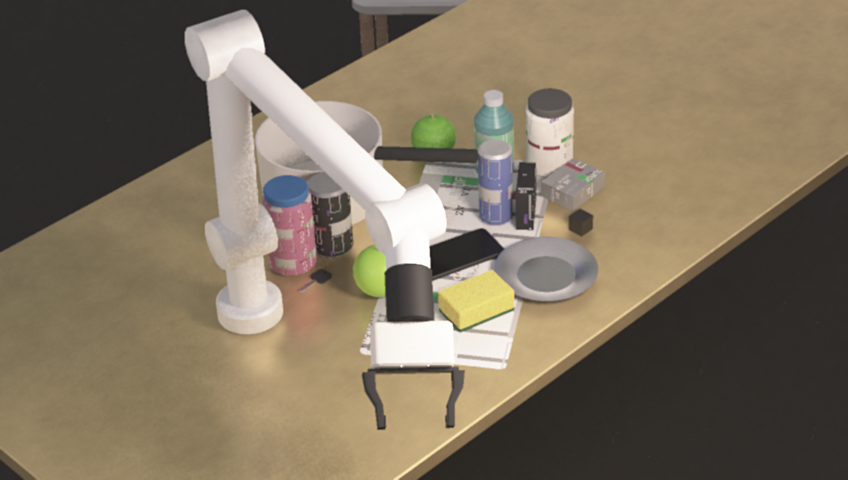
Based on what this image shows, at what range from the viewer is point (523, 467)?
3383 millimetres

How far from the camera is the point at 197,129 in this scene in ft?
14.192

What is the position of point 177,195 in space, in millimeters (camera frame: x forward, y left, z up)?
(2948, 400, 72)

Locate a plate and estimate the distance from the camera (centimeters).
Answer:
(547, 268), 275.5 centimeters

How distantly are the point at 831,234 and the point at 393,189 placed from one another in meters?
1.810

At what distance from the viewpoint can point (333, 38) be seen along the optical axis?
4638 millimetres

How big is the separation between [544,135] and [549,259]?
231 mm

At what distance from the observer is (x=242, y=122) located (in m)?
2.451

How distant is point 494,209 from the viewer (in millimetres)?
2827

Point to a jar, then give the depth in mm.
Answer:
[290,224], 2704 mm

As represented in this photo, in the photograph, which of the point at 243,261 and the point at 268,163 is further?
the point at 268,163

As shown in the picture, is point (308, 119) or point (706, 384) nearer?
point (308, 119)

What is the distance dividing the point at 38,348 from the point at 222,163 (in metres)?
0.422

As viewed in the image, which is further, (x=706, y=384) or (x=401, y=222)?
(x=706, y=384)

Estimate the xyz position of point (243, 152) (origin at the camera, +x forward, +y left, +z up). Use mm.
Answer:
(2482, 247, 120)

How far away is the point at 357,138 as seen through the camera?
296.3 centimetres

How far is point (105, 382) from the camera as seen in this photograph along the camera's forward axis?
101.96 inches

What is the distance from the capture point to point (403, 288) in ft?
7.584

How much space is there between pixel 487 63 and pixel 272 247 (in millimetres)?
783
